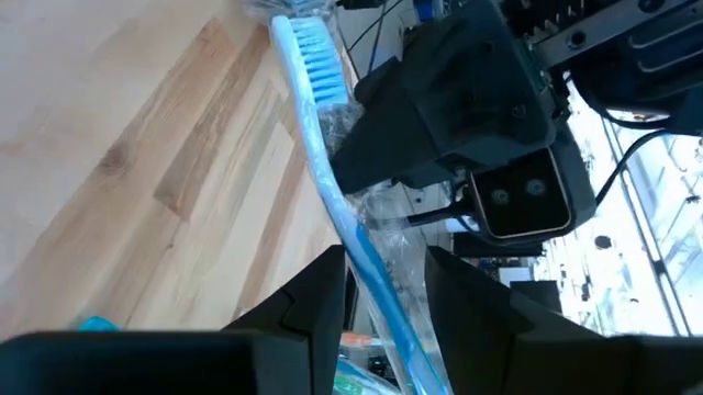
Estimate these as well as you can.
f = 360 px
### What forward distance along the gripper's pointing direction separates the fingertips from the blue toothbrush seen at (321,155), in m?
Close to 0.007 m.

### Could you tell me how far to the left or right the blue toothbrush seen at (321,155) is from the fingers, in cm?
Looks like 1.9 cm left.

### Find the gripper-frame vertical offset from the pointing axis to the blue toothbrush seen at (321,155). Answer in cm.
You'd move 3.1 cm up.

